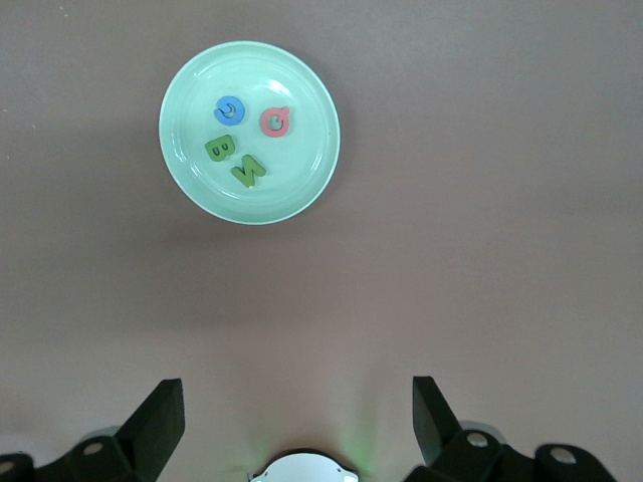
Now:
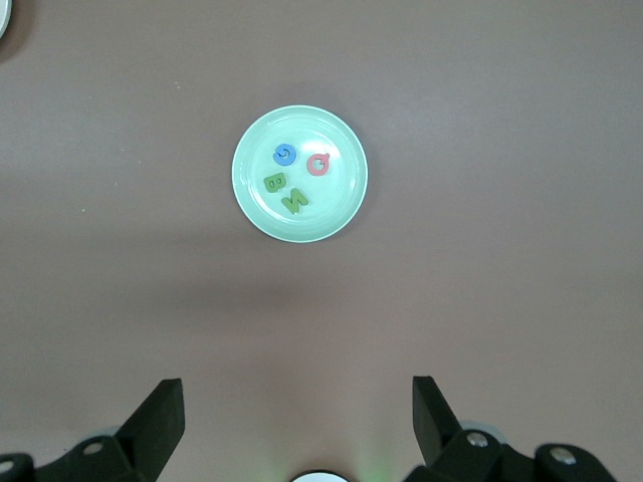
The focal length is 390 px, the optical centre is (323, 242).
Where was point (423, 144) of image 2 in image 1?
[412, 89]
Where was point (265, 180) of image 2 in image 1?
[207, 146]
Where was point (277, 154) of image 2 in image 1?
[219, 110]
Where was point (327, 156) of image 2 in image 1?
[285, 110]
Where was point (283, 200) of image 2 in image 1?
[234, 170]
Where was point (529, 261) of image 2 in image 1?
[535, 230]
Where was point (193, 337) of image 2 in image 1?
[144, 332]
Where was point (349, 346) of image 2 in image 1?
[326, 332]
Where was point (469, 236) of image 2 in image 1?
[466, 204]
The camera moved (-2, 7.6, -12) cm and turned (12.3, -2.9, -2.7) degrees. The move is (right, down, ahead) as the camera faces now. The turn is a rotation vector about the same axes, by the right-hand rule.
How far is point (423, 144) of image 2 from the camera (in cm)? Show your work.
In image 1: (412, 89)
Lens distortion: small
Without the rotation = (412, 89) rotated by (-12.3, 2.9, 2.7) degrees = (432, 183)
Parallax in y = 183 - 144 = 39 px
Pixels from centre = 183 - 242 = -59 px
Depth = (focal length * move down - pixels from centre * move ahead) / parallax = (390 * 7.6 - (-59) * (-12)) / 39 = (2964 - 708) / 39 = 2256 / 39 = 57.8 cm
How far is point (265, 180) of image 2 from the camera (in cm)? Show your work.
In image 1: (207, 146)
Lens distortion: small
Without the rotation = (207, 146) rotated by (-12.3, 2.9, 2.7) degrees = (234, 228)
Parallax in y = 228 - 180 = 48 px
Pixels from centre = 228 - 242 = -14 px
Depth = (focal length * move down - pixels from centre * move ahead) / parallax = (390 * 7.6 - (-14) * (-12)) / 48 = (2964 - 168) / 48 = 2796 / 48 = 58.2 cm
